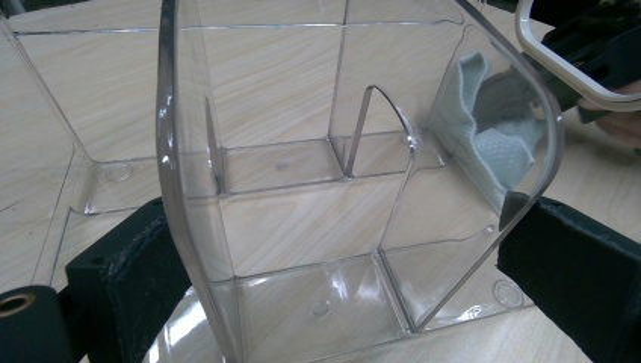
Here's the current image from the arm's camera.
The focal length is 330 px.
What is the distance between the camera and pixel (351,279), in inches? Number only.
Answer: 6.9
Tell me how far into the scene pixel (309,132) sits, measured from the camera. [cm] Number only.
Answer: 25.0
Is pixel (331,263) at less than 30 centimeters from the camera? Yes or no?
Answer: Yes
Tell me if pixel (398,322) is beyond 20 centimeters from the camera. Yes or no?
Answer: No
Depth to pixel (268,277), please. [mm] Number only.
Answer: 171
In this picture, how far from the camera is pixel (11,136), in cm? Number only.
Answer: 22.3
